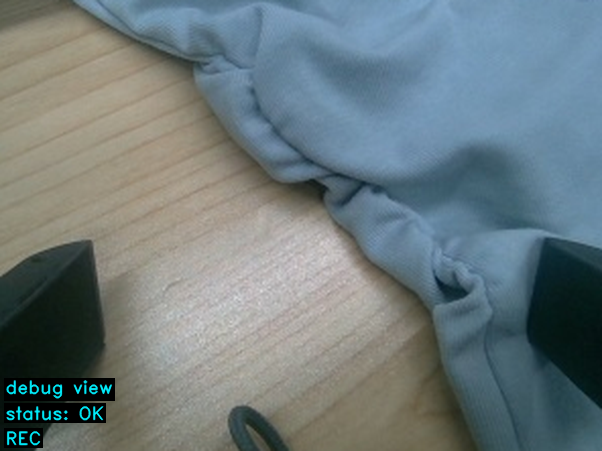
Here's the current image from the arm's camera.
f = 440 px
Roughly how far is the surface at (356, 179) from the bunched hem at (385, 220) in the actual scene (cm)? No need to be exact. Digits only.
1
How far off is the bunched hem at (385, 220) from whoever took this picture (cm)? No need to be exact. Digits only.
10
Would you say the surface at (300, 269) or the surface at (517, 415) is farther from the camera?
surface at (300, 269)
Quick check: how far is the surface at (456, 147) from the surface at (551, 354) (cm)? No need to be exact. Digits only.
4
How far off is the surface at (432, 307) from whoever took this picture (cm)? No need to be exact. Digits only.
9
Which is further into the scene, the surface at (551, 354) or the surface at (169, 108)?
surface at (169, 108)
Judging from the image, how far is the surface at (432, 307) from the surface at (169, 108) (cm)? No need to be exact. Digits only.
8
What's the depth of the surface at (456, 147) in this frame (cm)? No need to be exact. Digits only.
10
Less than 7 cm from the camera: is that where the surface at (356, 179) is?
no
